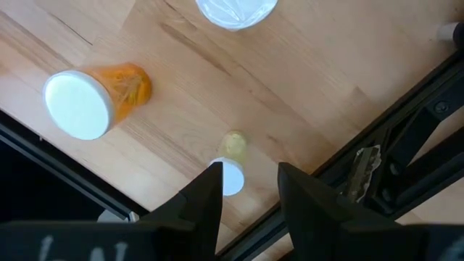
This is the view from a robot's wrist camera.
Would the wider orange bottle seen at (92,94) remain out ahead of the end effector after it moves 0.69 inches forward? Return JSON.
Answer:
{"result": true}
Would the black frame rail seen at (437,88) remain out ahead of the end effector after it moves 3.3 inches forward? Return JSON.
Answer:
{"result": false}
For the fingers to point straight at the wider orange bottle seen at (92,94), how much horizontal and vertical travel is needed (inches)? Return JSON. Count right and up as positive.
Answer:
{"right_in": -3.6, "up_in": 1.1}
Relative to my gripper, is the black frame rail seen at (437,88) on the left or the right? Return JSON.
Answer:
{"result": "right"}
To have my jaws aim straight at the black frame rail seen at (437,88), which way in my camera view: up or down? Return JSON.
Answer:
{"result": "up"}
